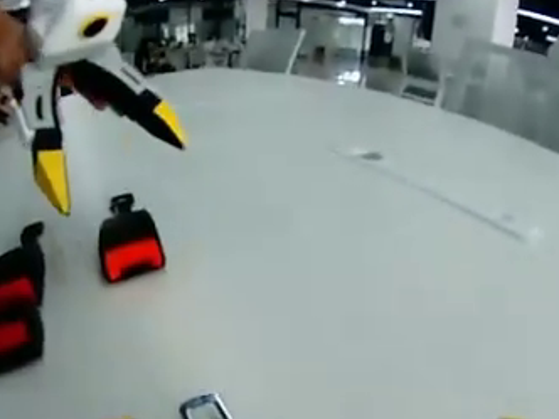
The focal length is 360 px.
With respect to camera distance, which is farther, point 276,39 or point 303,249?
point 276,39

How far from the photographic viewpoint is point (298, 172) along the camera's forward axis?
450 mm

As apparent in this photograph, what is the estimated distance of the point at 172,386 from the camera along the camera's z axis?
0.573 ft

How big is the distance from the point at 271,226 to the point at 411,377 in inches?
7.43

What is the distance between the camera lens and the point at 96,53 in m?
0.26

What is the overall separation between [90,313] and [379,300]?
21.0 centimetres

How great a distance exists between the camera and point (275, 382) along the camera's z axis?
0.592 feet

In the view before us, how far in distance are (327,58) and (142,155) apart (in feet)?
18.64

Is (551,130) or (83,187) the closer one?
(83,187)

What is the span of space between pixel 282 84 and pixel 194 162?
772 millimetres

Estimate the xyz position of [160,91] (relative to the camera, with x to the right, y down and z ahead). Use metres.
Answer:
(-0.378, -0.387, 1.060)

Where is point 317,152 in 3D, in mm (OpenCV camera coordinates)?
(55, -85, 521)

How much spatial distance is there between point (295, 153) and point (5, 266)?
15.56 inches

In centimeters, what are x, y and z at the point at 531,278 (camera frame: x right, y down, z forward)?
(24.0, 5.7, 27.5)

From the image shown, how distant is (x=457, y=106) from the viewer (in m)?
0.94

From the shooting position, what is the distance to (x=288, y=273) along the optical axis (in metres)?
0.27

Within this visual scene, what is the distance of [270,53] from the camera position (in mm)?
1602

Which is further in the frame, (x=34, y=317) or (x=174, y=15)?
(x=174, y=15)

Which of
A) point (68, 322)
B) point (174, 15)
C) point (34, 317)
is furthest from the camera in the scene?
point (174, 15)

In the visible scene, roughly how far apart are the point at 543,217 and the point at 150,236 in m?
0.48

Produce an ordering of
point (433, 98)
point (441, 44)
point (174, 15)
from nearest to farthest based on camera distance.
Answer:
point (433, 98)
point (441, 44)
point (174, 15)

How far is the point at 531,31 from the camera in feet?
14.34

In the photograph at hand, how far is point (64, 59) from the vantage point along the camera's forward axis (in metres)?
0.23
